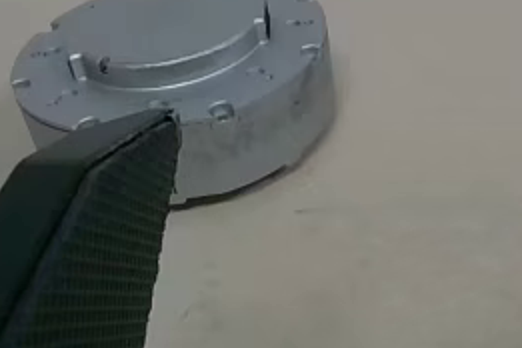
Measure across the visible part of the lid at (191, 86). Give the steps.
Physical span: about 7.2 cm
Edge pixels: (26, 120), (330, 59)
Apparent span = sqrt((330 - 26)^2 + (120 - 59)^2) = 310 px
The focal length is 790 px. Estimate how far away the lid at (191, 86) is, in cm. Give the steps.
Depth = focal length * physical span / apparent span = 790 * 7.2 / 310 = 18.3 cm
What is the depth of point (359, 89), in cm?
22.4
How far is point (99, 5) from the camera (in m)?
0.211
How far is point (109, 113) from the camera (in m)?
0.177
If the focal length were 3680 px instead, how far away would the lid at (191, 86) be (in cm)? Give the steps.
Depth = focal length * physical span / apparent span = 3680 * 7.2 / 310 = 85.5 cm
